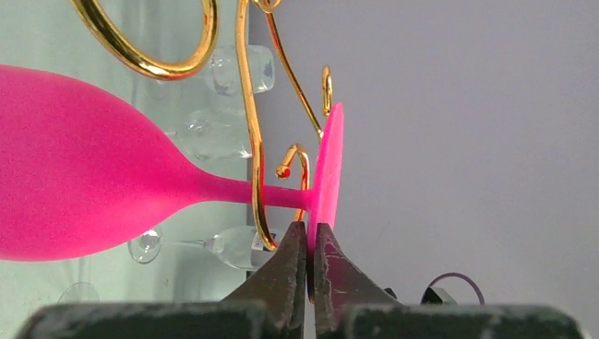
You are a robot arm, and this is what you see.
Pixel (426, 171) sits 33.4 in from the camera.
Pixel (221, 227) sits 30.7 in from the camera.
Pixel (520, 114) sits 31.1 in from the camera.
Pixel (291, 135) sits 37.3 in from the camera.
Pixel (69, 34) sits 18.1 in from the camera.
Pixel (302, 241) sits 4.6 in from the camera.
